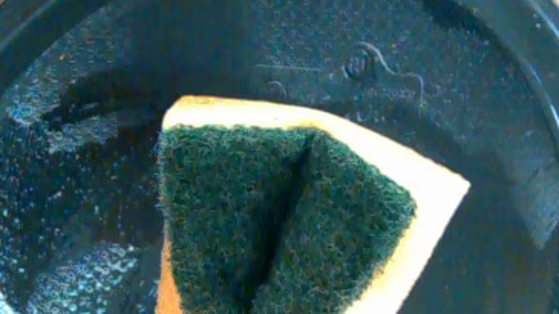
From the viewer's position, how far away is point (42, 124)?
0.570 feet

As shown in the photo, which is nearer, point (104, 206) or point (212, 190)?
point (212, 190)

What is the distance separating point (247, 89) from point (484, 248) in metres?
0.155

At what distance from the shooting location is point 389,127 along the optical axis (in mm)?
231

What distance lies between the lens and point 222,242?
0.088m

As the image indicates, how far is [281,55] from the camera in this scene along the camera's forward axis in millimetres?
206

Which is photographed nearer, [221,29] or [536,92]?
[221,29]

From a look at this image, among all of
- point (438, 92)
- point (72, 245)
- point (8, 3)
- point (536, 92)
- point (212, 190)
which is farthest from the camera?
point (536, 92)

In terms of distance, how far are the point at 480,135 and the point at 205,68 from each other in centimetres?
14.2

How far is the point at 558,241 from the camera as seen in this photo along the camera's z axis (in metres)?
0.285

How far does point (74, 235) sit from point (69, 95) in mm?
52

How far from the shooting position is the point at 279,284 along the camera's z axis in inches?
3.42

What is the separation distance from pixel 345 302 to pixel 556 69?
0.758 feet

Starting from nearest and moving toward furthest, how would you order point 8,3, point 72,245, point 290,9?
point 8,3 → point 72,245 → point 290,9

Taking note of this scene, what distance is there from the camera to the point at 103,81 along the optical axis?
0.589ft

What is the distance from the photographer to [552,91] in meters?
0.266

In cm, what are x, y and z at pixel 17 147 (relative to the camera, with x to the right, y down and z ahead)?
(-9.3, -0.3, 17.2)

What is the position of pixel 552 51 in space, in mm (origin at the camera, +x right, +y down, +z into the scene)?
(136, -53, 259)

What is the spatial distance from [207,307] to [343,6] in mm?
159

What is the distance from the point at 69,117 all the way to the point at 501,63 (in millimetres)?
200

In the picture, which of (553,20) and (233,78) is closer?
(233,78)

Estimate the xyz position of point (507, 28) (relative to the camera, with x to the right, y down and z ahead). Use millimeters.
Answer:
(109, -61, 248)

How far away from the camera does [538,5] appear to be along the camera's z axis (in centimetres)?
24.9
